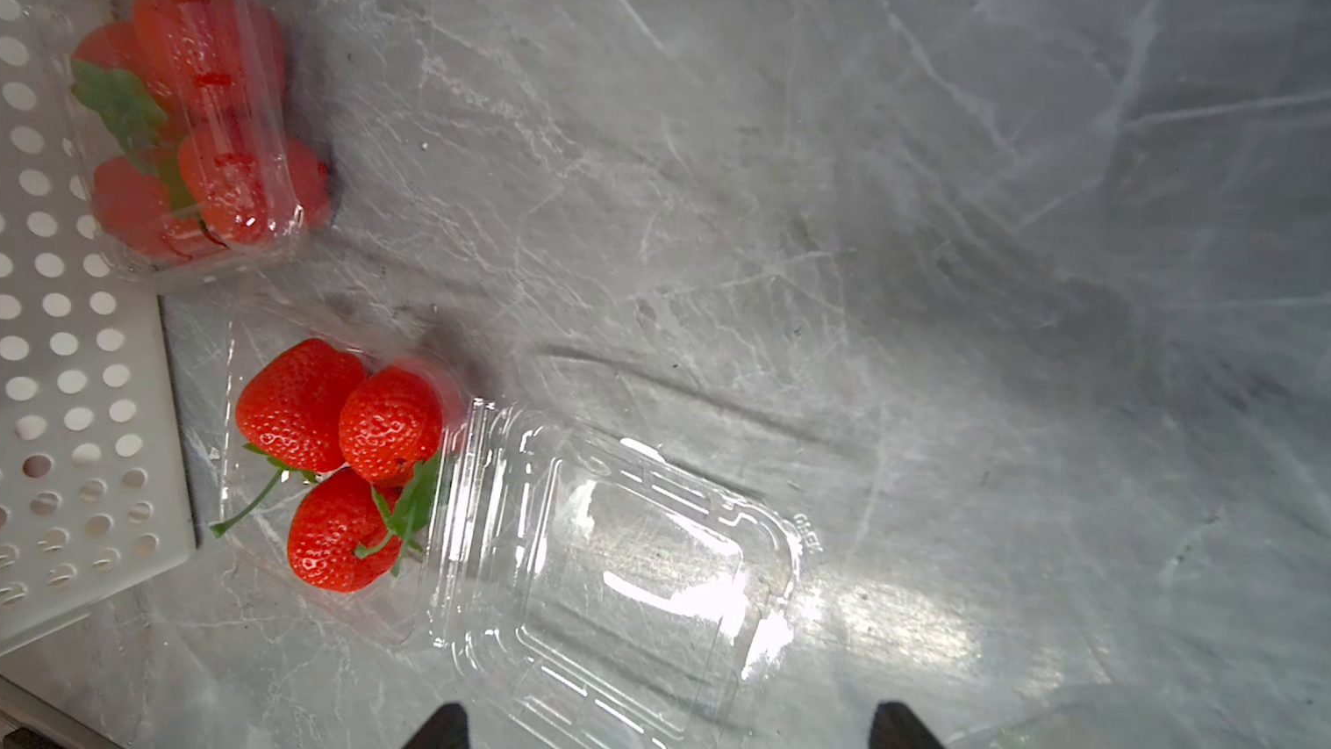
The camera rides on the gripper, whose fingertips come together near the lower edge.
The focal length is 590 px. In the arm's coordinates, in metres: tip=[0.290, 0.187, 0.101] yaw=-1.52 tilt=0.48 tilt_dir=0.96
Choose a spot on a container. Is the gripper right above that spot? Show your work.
Container: at (159, 22)
Going straight down, the gripper lands at: (789, 531)
Error right in the image ≈ -0.196 m
Error up in the image ≈ 0.142 m
Image right, in the arm's axes = (cos(yaw), sin(yaw)) = (cos(-1.52), sin(-1.52)) = (0.051, -0.999)
Image up, in the arm's axes = (-sin(yaw), cos(yaw)) = (0.999, 0.051)
Move = error right × image right + error up × image up = -0.196 × (0.051, -0.999) + 0.142 × (0.999, 0.051) = (0.132, 0.203) m
Goal = tip + move = (0.290, 0.187) + (0.132, 0.203) = (0.422, 0.390) m
Length of the move = √(0.132² + 0.203²) = 0.242 m
Lined up (within 0.02 m)? 0.242 ≥ 0.02, so no
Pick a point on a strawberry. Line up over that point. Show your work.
Strawberry: at (340, 545)
Going straight down, the gripper lands at: (789, 531)
Error right in the image ≈ -0.152 m
Error up in the image ≈ -0.018 m
Image right, in the arm's axes = (cos(yaw), sin(yaw)) = (cos(-1.52), sin(-1.52)) = (0.051, -0.999)
Image up, in the arm's axes = (-sin(yaw), cos(yaw)) = (0.999, 0.051)
Move = error right × image right + error up × image up = -0.152 × (0.051, -0.999) + (-0.018) × (0.999, 0.051) = (-0.026, 0.151) m
Goal = tip + move = (0.290, 0.187) + (-0.026, 0.151) = (0.264, 0.338) m
Length of the move = √((-0.026)² + 0.151²) = 0.153 m
Lined up before the move (within 0.02 m)? 0.153 ≥ 0.02, so no
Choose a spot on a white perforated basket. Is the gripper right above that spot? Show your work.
White perforated basket: at (42, 370)
Going straight down, the gripper lands at: (789, 531)
Error right in the image ≈ -0.301 m
Error up in the image ≈ 0.032 m
Image right, in the arm's axes = (cos(yaw), sin(yaw)) = (cos(-1.52), sin(-1.52)) = (0.051, -0.999)
Image up, in the arm's axes = (-sin(yaw), cos(yaw)) = (0.999, 0.051)
Move = error right × image right + error up × image up = -0.301 × (0.051, -0.999) + 0.032 × (0.999, 0.051) = (0.017, 0.302) m
Goal = tip + move = (0.290, 0.187) + (0.017, 0.302) = (0.307, 0.489) m
Length of the move = √(0.017² + 0.302²) = 0.302 m
Lined up (within 0.02 m)? 0.302 ≥ 0.02, so no
